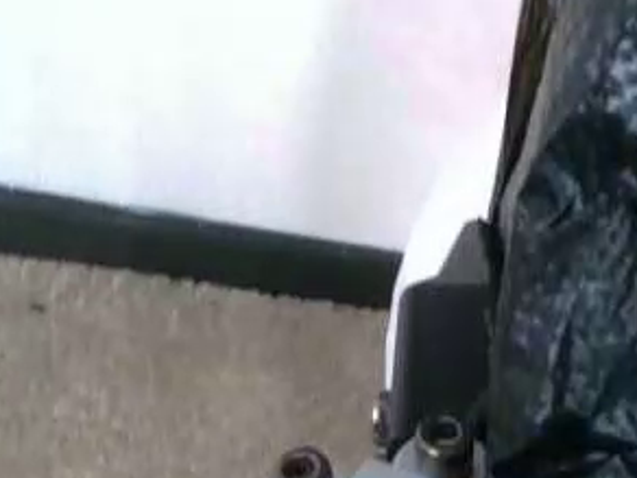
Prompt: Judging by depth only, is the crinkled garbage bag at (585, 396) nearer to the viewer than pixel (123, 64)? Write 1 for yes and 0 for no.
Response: 1

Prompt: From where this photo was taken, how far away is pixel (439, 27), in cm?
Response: 42.0 cm

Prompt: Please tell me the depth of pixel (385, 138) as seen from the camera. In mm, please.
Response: 480 mm

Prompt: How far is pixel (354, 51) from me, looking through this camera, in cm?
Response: 43.2 cm

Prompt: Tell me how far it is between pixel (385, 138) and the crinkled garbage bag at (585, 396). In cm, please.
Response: 40.9 cm

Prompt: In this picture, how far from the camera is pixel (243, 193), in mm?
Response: 514 mm

